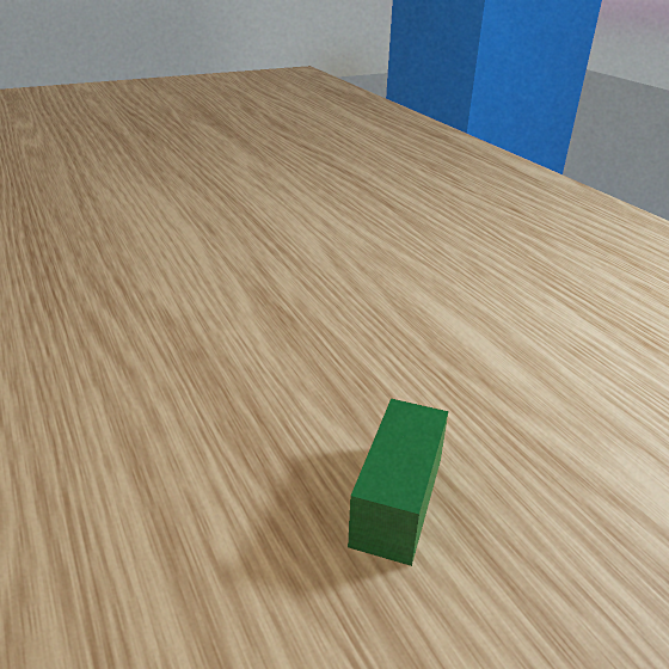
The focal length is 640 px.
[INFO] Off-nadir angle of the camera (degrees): 57
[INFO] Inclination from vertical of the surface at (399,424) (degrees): 90
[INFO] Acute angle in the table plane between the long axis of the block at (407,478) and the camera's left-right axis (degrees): 72
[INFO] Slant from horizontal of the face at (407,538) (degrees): 90
